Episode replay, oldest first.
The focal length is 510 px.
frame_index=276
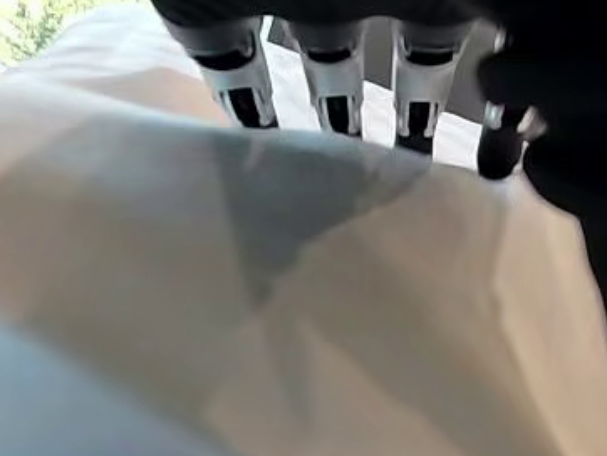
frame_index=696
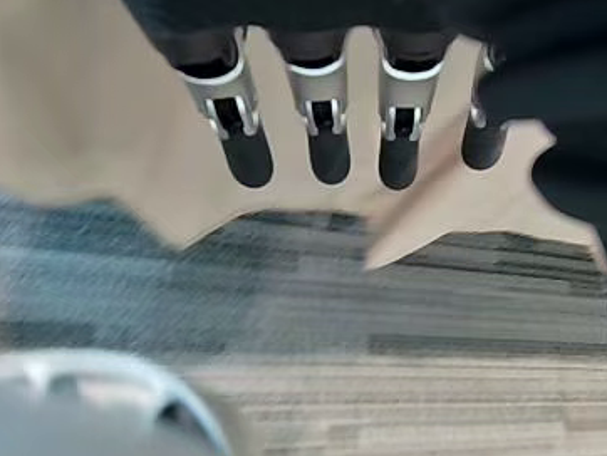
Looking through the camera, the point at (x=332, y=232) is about 0.675 m away.
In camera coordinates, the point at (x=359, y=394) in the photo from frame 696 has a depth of 0.612 m.
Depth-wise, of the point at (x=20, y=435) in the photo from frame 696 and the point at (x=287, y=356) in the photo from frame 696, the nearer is the point at (x=20, y=435) in the photo from frame 696.
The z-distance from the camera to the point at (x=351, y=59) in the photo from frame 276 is 0.133 m.
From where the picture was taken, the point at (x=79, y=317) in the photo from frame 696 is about 0.559 m away.
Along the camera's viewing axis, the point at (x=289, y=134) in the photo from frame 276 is 0.150 m out.
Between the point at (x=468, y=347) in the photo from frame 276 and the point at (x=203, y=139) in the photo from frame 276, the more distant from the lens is the point at (x=203, y=139) in the photo from frame 276.
